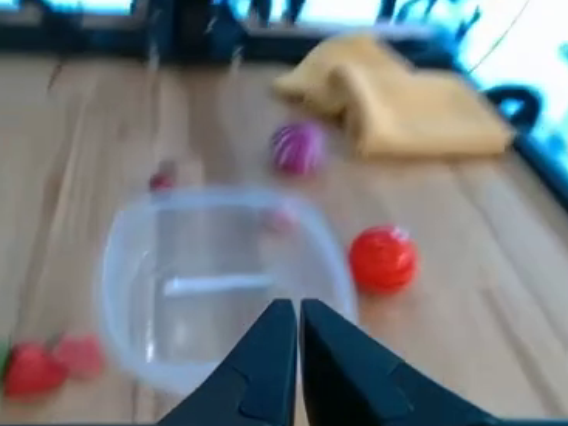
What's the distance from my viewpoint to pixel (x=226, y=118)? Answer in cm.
58.5 cm
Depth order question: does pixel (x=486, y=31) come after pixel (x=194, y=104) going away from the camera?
yes
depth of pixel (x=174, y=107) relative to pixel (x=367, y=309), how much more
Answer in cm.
19.0 cm
